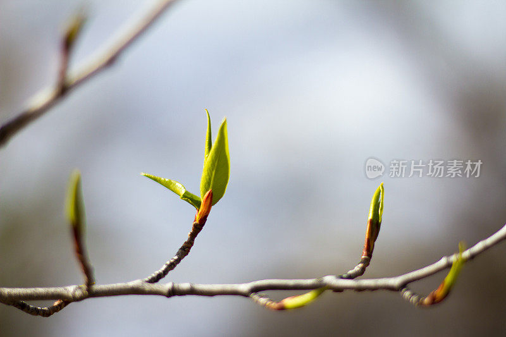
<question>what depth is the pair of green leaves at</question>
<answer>Its depth is about 8.6 in.</answer>
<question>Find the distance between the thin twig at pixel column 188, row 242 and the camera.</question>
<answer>9.2 in, roughly.</answer>
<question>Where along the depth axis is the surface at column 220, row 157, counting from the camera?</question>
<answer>I'd estimate 8.4 in.</answer>
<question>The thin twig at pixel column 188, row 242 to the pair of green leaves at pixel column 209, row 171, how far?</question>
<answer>The distance is about 1.2 in.</answer>
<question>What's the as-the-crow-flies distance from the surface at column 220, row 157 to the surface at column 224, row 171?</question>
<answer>I get 0.2 in.</answer>
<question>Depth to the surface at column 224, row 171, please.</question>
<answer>8.6 in from the camera.</answer>
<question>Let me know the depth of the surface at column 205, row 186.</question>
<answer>Roughly 8.8 in from the viewpoint.</answer>
